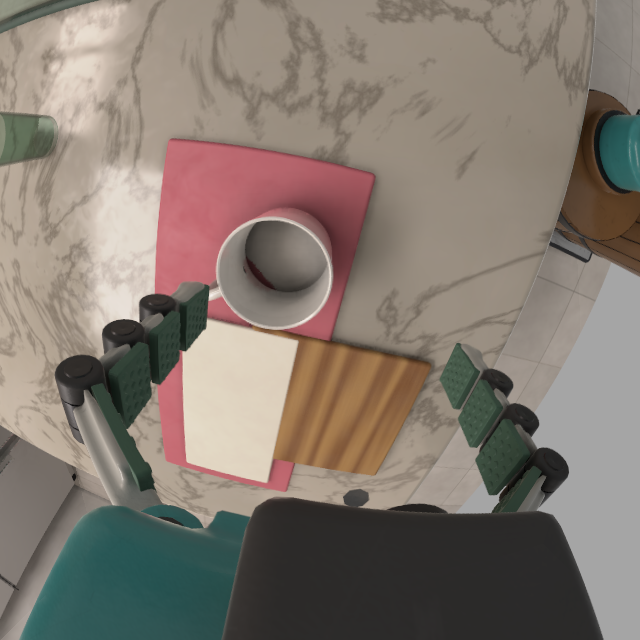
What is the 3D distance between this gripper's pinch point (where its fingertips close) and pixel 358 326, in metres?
0.278

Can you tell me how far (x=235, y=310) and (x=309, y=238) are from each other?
123 mm

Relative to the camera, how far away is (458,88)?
11.34 inches

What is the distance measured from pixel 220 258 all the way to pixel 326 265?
0.135 m

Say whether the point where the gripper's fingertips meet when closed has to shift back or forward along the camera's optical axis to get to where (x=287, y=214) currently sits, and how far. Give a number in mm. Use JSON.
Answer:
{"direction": "forward", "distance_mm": 150}

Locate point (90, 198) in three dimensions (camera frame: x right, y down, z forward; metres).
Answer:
(-0.316, -0.167, 0.357)

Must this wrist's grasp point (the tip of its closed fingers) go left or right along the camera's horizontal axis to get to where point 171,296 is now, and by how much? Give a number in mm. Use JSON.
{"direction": "left", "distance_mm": 65}

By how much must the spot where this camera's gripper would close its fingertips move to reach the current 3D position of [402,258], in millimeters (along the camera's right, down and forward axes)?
(93, -80, 233)

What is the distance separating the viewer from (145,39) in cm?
26.5

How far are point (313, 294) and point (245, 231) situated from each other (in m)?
0.101

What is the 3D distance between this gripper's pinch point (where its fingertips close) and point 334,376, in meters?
0.304

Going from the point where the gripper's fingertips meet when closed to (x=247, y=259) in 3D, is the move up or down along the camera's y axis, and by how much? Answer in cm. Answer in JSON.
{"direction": "up", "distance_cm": 7.9}

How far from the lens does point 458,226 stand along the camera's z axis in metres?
0.360

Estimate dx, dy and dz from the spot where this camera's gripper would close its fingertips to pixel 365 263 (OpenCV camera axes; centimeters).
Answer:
(4.9, -7.4, 23.8)

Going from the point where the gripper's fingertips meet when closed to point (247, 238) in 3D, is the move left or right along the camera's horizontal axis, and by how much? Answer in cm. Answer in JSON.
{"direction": "left", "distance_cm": 9.0}

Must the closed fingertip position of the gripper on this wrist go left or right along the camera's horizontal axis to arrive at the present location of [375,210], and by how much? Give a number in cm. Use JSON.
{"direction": "right", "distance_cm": 5.8}

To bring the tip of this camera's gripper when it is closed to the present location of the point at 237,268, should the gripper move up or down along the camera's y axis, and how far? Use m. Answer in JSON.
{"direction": "up", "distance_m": 0.064}

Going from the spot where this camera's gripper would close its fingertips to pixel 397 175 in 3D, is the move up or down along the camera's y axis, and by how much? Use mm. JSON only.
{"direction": "up", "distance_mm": 169}

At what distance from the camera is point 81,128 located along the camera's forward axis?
0.313 meters

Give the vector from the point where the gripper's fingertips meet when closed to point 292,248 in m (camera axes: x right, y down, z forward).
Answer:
(-0.037, -0.090, 0.228)
